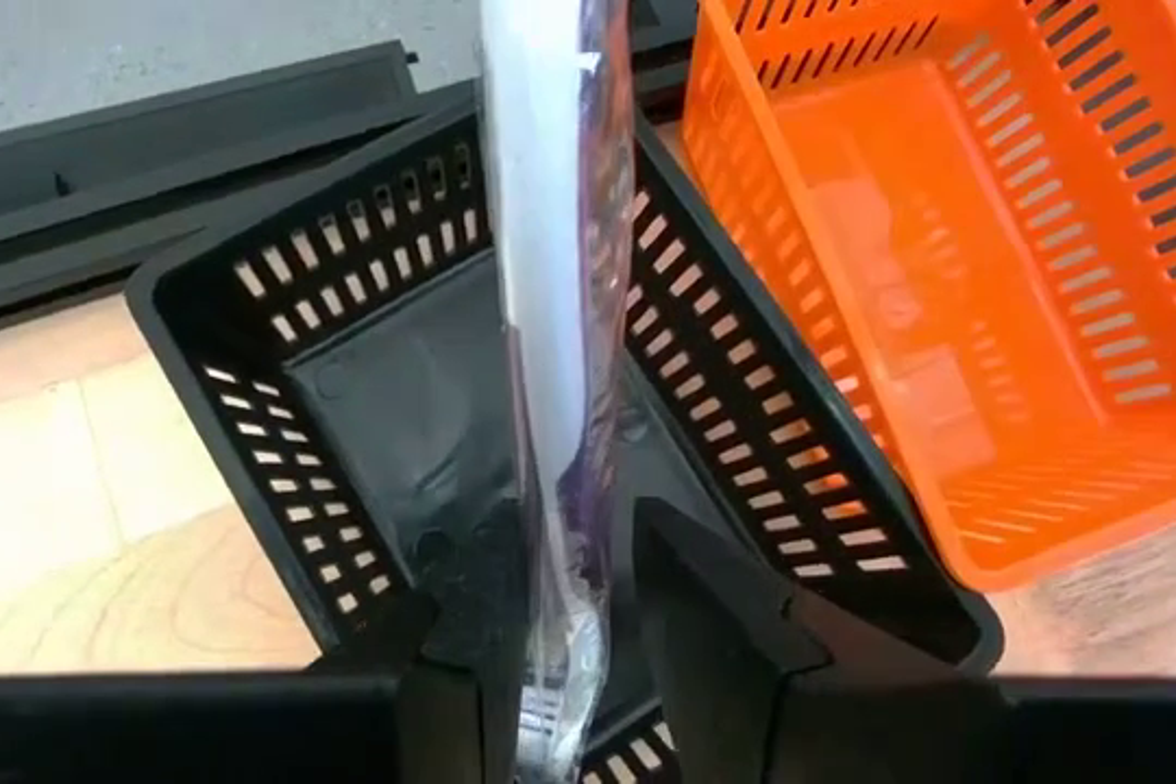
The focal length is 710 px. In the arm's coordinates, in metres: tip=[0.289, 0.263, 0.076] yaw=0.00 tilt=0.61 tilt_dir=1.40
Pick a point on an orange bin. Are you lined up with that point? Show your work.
Orange bin: pixel (944, 144)
Spot straight below the gripper: (517, 545)
Gap right in the image ≈ 0.132 m
Gap up in the image ≈ 0.121 m
Image right, in the arm's axes = (cos(yaw), sin(yaw)) = (cos(0.00), sin(0.00)) = (1.000, 0.000)
Image up, in the arm's axes = (-sin(yaw), cos(yaw)) = (0.000, 1.000)
Move = gap right × image right + gap up × image up = 0.132 × (1.000, 0.000) + 0.121 × (0.000, 1.000) = (0.132, 0.121) m
New position = tip + move = (0.289, 0.263) + (0.132, 0.121) = (0.421, 0.384) m
Length of the move = √(0.132² + 0.121²) = 0.179 m
Lined up (within 0.02 m)? 0.179 ≥ 0.02, so no
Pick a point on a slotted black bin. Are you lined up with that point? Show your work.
Slotted black bin: pixel (319, 314)
Spot straight below the gripper: (517, 545)
Gap right in the image ≈ -0.052 m
Gap up in the image ≈ 0.056 m
Image right, in the arm's axes = (cos(yaw), sin(yaw)) = (cos(0.00), sin(0.00)) = (1.000, 0.000)
Image up, in the arm's axes = (-sin(yaw), cos(yaw)) = (0.000, 1.000)
Move = gap right × image right + gap up × image up = -0.052 × (1.000, 0.000) + 0.056 × (0.000, 1.000) = (-0.052, 0.056) m
New position = tip + move = (0.289, 0.263) + (-0.052, 0.056) = (0.237, 0.319) m
Length of the move = √((-0.052)² + 0.056²) = 0.076 m
Lined up (within 0.02 m)? 0.076 ≥ 0.02, so no
